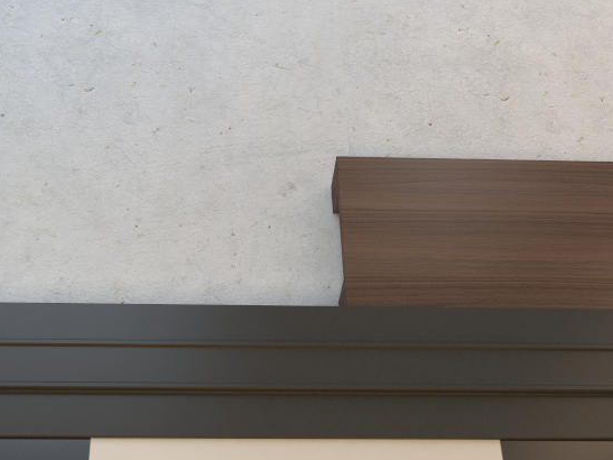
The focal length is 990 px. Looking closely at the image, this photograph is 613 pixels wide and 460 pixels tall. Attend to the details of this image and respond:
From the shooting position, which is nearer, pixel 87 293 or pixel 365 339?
pixel 365 339

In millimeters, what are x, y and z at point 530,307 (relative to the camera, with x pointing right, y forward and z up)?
(405, 1804, -141)

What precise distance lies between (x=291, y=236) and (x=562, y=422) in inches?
25.0

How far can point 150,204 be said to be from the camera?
1.98 meters

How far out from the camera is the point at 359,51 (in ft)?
7.45

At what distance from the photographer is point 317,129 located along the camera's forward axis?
213 cm

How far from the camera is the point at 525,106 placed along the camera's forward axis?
2.22 metres

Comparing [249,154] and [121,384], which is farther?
[249,154]

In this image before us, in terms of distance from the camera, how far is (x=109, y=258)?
1902 mm

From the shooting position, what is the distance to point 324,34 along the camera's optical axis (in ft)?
7.52

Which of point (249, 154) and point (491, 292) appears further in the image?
point (249, 154)

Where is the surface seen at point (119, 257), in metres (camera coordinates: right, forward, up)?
(-0.36, 1.91, -0.05)

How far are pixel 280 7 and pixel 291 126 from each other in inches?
14.1

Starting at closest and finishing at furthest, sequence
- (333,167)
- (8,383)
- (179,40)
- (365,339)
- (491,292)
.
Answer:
(8,383) < (365,339) < (491,292) < (333,167) < (179,40)

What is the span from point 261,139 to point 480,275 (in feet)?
1.85

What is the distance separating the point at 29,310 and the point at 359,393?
58cm

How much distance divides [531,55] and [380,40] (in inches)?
13.7

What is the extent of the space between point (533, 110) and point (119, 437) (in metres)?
1.19

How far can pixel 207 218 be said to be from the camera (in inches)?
77.8

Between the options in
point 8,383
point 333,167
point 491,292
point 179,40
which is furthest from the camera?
point 179,40

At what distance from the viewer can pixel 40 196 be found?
1.97m

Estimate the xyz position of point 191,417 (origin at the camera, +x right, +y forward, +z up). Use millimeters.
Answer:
(-187, 1584, -304)

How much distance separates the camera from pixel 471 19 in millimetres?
2358
